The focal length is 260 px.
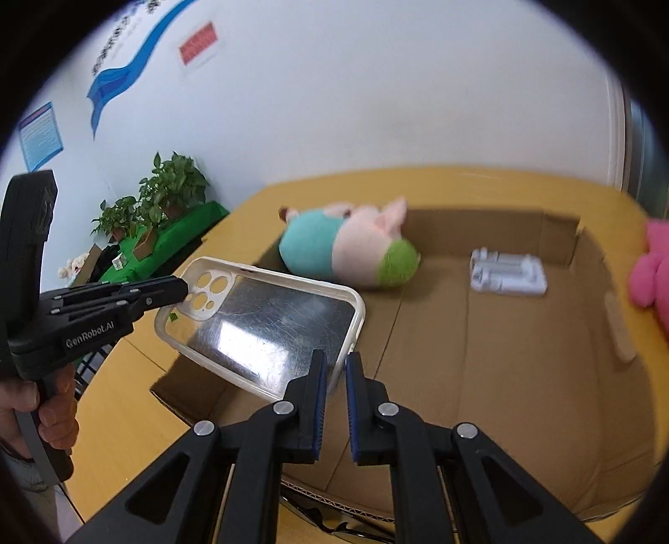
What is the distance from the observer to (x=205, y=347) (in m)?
0.157

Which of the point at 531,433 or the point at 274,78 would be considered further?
the point at 274,78

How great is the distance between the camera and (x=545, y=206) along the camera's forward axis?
399mm

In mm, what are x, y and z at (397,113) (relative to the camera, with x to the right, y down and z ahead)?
(183, -524, 619)

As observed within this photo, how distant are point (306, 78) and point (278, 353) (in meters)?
0.855

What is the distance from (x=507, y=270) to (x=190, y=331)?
1.144 ft

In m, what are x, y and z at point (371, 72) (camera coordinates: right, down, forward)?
(0.101, -0.636, 0.546)

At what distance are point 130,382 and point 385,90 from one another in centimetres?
94.7

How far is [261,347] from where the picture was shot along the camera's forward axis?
0.151 m

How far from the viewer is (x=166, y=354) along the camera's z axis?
0.365 meters

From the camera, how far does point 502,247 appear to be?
307mm

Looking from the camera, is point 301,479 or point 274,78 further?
point 274,78

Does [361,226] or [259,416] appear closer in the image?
[259,416]

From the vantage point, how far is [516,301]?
259 millimetres

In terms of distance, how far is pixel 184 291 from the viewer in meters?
0.172

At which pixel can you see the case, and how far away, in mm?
[268, 322], 159 mm

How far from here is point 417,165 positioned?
71.7cm

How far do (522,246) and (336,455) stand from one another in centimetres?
35.2
